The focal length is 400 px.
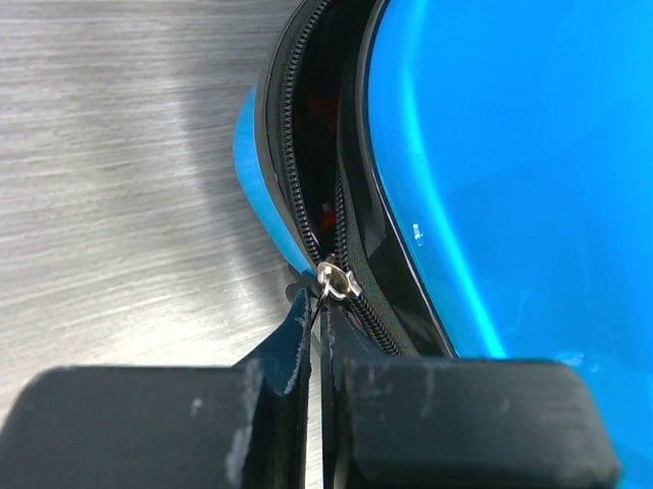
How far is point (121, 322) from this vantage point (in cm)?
22.3

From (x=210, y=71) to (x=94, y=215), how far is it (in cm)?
10.3

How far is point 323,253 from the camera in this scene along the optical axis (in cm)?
14.4

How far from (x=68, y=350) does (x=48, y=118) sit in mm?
122

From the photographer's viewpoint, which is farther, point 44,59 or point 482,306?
point 44,59

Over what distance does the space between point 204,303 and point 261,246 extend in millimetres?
48

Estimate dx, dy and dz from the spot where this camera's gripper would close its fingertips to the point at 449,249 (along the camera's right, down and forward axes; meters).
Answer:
(0.041, -0.017, -0.026)

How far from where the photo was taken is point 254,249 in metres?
0.248

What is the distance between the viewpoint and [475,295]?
0.126 meters

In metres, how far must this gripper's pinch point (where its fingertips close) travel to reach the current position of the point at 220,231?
0.112

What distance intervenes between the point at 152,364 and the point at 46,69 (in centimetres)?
16.5

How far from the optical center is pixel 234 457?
3.0cm

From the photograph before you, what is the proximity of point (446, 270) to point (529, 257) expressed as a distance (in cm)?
2.9

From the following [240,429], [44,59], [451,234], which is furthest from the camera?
[44,59]

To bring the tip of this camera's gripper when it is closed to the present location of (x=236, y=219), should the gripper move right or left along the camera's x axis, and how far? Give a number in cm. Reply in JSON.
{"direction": "left", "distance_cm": 5.2}

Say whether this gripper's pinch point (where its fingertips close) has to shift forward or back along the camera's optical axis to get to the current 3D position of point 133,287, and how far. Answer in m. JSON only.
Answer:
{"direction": "forward", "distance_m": 0.074}

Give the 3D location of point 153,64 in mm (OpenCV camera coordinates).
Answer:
(-95, -99, 216)

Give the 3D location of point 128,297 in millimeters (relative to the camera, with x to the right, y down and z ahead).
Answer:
(-112, 29, 223)

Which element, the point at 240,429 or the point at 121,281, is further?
the point at 121,281

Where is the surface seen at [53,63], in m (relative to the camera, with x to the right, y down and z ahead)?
(-0.138, -0.092, 0.199)

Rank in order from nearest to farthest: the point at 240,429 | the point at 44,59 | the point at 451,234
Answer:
the point at 240,429 < the point at 451,234 < the point at 44,59

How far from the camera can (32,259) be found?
0.667ft

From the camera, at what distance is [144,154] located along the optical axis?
0.719ft

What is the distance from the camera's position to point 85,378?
0.033 metres

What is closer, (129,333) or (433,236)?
(433,236)

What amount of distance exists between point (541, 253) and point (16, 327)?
9.60 inches

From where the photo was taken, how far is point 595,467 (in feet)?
0.097
